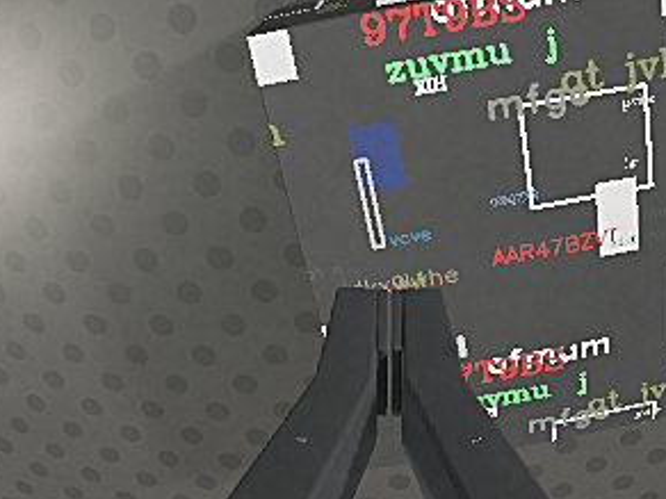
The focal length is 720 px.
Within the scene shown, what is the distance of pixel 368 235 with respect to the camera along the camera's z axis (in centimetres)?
27.6

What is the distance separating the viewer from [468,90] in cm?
24.6

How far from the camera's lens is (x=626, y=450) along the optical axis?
40.2 cm

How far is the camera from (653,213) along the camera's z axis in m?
0.26

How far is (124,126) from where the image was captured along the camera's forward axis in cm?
33.1

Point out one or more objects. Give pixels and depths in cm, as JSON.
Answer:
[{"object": "box", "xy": [575, 172], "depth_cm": 25.7}]
